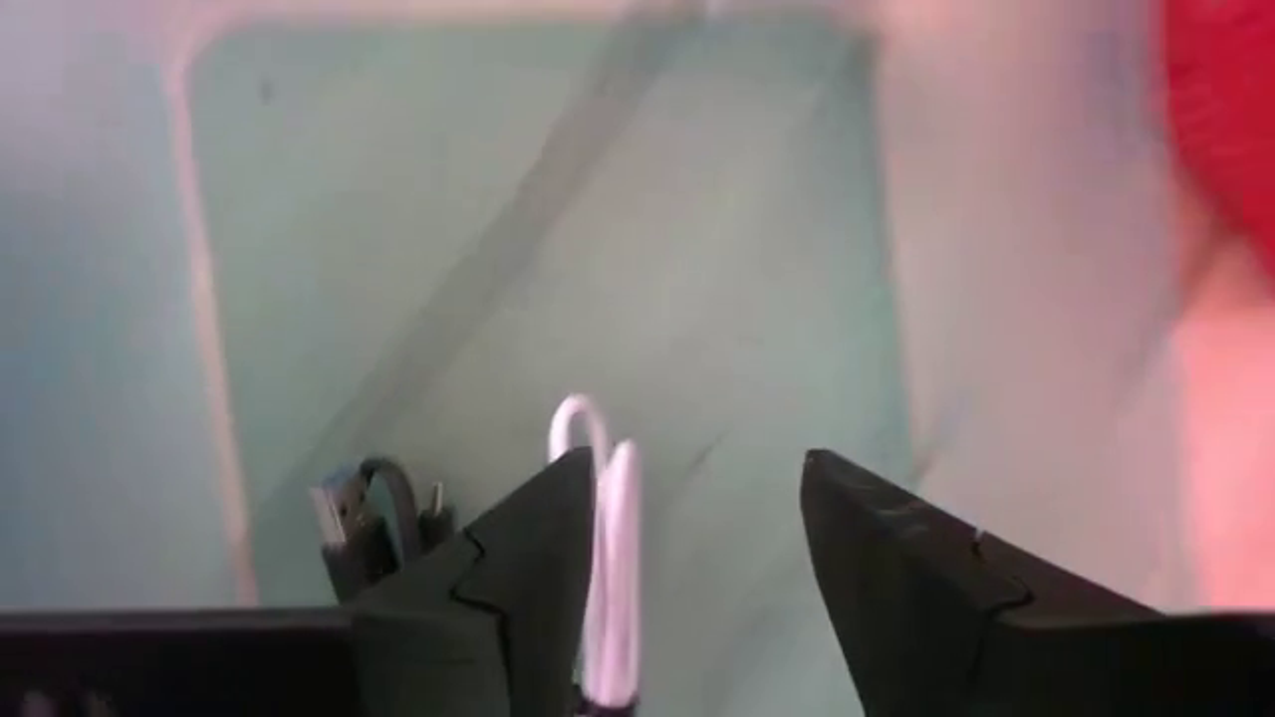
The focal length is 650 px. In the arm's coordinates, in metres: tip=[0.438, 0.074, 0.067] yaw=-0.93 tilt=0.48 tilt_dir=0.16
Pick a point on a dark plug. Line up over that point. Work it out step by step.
Dark plug: pixel (355, 514)
Going straight down, the gripper lands at: (639, 458)
Error right in the picture ≈ -0.062 m
Error up in the picture ≈ -0.010 m
Picture right, in the arm's axes = (cos(yaw), sin(yaw)) = (cos(-0.93), sin(-0.93)) = (0.598, -0.802)
Picture up, in the arm's axes = (-sin(yaw), cos(yaw)) = (0.802, 0.598)
Move = error right × picture right + error up × picture up = -0.062 × (0.598, -0.802) + (-0.010) × (0.802, 0.598) = (-0.045, 0.044) m
New position = tip + move = (0.438, 0.074) + (-0.045, 0.044) = (0.393, 0.118) m
Length of the move = √((-0.045)² + 0.044²) = 0.063 m
Lined up before the move (within 0.02 m)? 0.063 ≥ 0.02, so no
